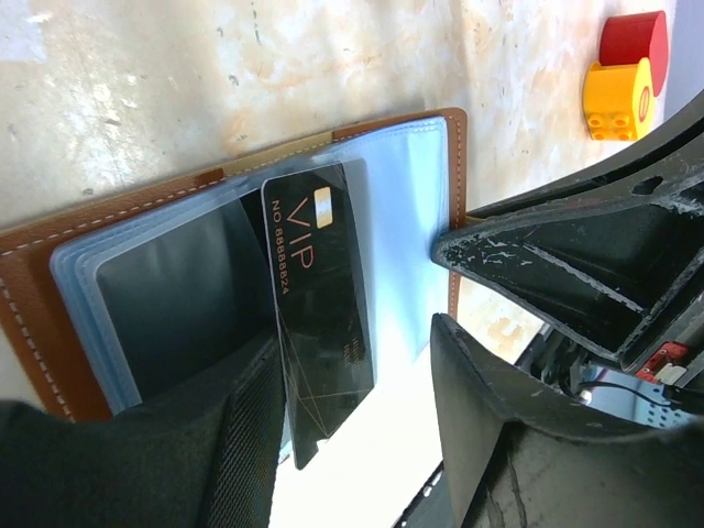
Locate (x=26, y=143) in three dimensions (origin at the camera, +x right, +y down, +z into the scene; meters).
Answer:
(-0.066, -0.025, 0.097)

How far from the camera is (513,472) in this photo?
0.216 ft

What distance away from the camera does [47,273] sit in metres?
0.10

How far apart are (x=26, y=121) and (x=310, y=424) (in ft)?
0.35

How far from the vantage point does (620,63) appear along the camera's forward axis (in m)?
0.32

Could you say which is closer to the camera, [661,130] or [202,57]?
[202,57]

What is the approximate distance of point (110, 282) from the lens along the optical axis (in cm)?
10.1

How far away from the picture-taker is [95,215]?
0.11m

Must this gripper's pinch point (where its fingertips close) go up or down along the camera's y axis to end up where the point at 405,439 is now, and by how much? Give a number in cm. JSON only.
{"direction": "down", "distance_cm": 6.7}

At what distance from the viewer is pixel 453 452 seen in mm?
107

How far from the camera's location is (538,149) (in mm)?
281

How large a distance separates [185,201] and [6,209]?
0.04m

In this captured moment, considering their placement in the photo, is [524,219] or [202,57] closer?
[202,57]

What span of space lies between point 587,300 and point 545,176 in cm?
13.9

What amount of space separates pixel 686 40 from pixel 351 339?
0.55m

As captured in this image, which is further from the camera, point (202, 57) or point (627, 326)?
point (627, 326)

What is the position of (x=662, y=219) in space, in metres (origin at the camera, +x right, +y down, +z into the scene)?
(0.104, -0.015, 0.155)

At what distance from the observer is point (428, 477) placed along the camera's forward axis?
0.856ft

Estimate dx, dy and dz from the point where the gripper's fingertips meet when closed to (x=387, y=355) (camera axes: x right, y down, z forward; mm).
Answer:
(11, 18, 44)

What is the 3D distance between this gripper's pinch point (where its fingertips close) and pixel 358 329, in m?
0.01

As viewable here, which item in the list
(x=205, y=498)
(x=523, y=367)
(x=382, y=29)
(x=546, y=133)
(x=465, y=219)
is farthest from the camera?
(x=523, y=367)

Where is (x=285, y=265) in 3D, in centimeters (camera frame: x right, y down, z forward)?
(-1.8, 0.0, 12.7)

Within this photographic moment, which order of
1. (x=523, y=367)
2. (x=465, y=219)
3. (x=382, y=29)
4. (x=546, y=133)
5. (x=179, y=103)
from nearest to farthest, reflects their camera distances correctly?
1. (x=179, y=103)
2. (x=382, y=29)
3. (x=465, y=219)
4. (x=546, y=133)
5. (x=523, y=367)

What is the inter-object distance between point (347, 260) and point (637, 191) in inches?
3.79

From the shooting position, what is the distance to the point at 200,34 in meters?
0.12

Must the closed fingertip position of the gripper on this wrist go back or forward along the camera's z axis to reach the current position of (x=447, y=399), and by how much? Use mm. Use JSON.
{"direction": "back", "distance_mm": 35}

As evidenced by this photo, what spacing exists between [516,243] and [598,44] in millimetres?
227
